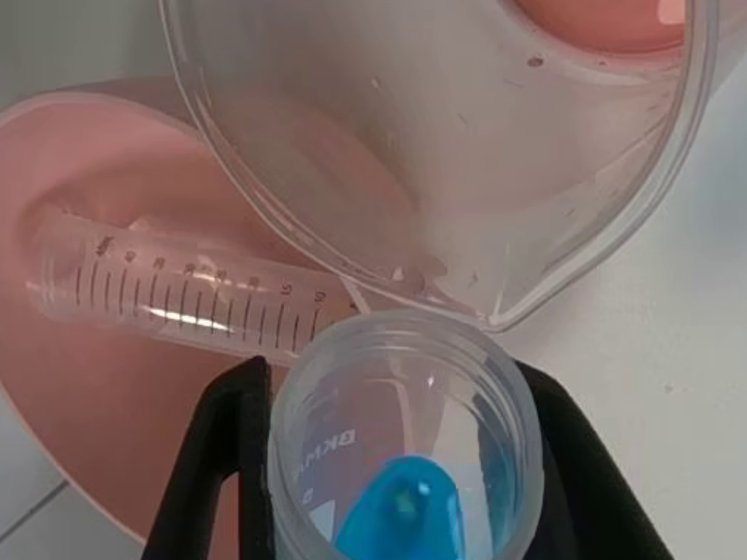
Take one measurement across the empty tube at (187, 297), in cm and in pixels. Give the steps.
True size ≈ 2.8 cm
Edges: (178, 343), (199, 245)
Apparent size = √((199 − 178)² + (343 − 245)²) = 100 px
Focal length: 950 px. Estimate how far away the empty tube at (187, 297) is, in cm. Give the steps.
Depth = focal length × true size ÷ apparent size = 950 × 2.8 ÷ 100 = 26.6 cm
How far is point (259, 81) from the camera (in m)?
0.162
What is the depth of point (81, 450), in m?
0.308
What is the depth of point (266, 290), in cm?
26.2
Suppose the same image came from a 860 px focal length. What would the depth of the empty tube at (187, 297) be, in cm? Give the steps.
Depth = focal length × true size ÷ apparent size = 860 × 2.8 ÷ 100 = 24.1 cm
